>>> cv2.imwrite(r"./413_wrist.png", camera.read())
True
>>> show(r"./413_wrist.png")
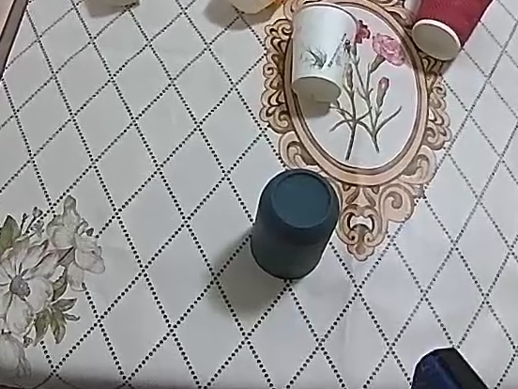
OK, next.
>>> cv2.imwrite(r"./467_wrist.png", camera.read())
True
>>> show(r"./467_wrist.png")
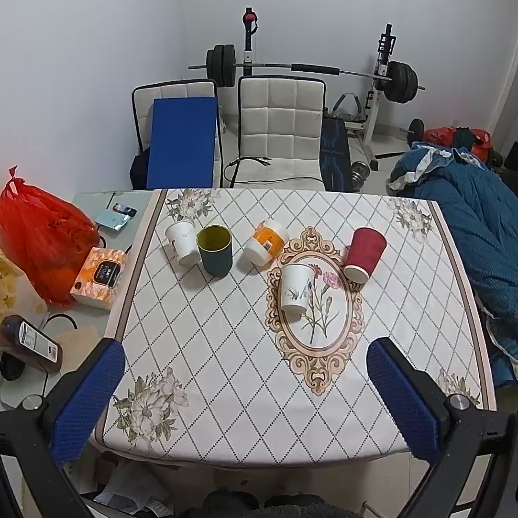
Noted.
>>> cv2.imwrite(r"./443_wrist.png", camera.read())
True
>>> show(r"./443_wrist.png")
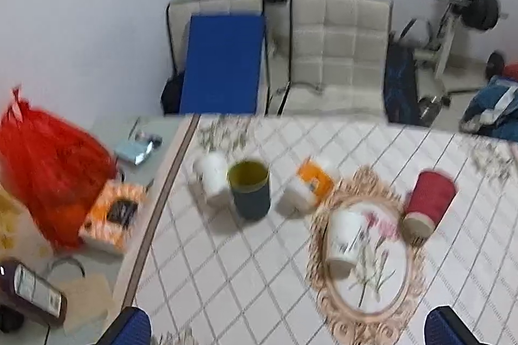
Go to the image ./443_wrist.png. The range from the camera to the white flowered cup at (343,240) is 54 centimetres.
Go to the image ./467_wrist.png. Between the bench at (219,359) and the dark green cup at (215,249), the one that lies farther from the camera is the dark green cup.
